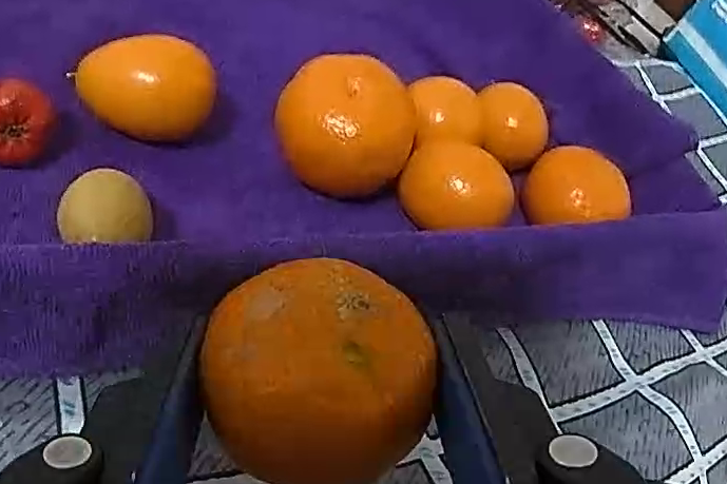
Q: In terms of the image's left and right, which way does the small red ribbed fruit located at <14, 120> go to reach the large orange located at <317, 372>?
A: Right
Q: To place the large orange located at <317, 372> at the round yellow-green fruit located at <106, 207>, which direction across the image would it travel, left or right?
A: Left
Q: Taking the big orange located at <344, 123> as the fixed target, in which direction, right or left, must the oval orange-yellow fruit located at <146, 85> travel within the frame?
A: Right
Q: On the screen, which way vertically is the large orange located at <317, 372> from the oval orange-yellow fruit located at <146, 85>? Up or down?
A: Down
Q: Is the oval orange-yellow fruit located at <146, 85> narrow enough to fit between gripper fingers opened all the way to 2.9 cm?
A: No
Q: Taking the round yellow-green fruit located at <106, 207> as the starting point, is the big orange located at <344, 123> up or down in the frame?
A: Up
